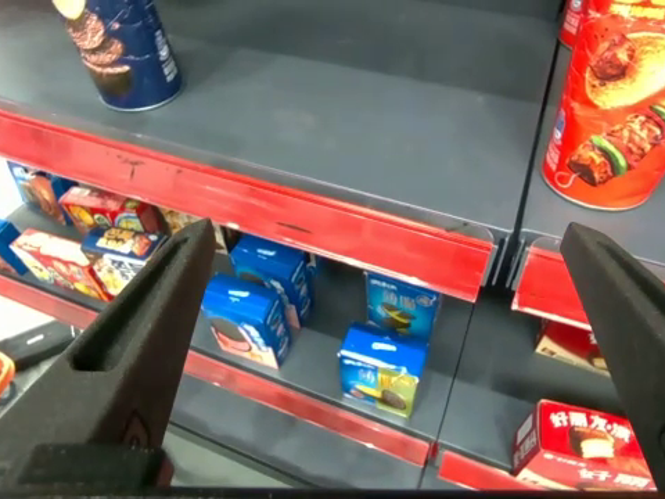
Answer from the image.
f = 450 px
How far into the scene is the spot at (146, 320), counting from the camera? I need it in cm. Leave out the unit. 8.7
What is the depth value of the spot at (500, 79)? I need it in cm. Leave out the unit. 36.5
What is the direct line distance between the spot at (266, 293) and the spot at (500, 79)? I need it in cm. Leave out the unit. 34.6
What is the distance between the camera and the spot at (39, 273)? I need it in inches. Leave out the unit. 30.0
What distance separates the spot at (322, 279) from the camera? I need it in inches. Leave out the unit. 27.9
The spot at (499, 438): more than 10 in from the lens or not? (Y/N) Y
